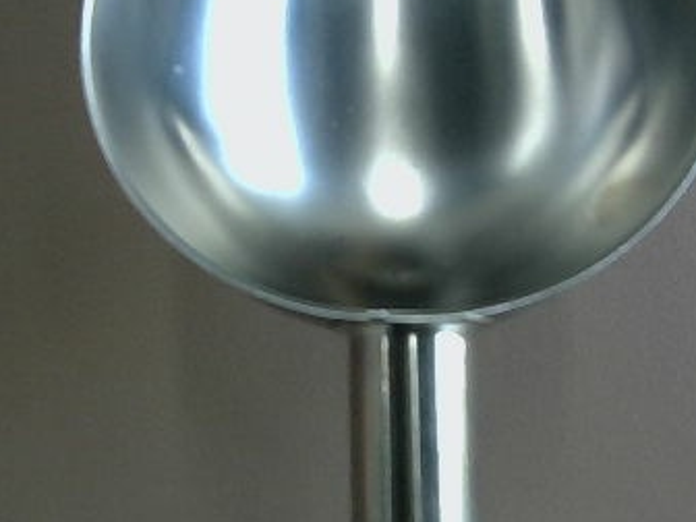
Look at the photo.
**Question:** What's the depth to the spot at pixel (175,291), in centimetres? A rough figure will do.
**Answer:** 24 centimetres

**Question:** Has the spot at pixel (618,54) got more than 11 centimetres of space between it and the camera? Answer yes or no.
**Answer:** yes

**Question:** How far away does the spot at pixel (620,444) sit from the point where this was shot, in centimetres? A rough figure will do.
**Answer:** 24 centimetres

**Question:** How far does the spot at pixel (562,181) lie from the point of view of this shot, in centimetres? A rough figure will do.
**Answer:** 15 centimetres

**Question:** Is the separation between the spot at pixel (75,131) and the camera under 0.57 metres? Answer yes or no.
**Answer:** yes

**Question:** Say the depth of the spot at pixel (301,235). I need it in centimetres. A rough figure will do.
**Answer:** 14 centimetres

